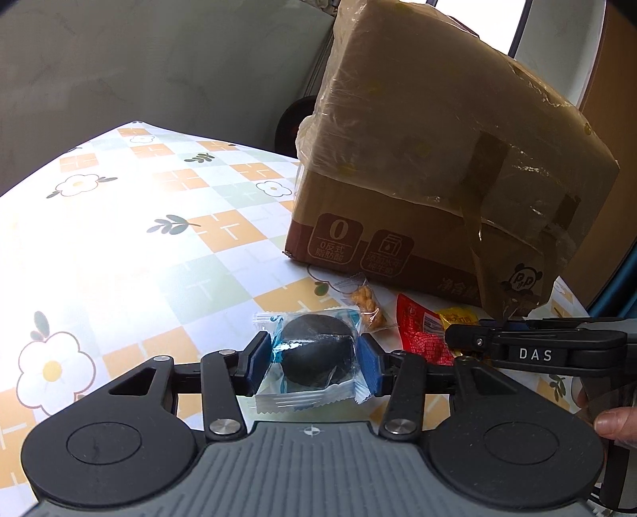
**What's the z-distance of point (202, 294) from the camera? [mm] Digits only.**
201

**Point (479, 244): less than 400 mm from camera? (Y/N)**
Y

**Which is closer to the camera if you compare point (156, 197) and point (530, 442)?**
point (530, 442)

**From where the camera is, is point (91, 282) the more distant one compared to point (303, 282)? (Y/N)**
N

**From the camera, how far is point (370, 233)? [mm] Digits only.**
230

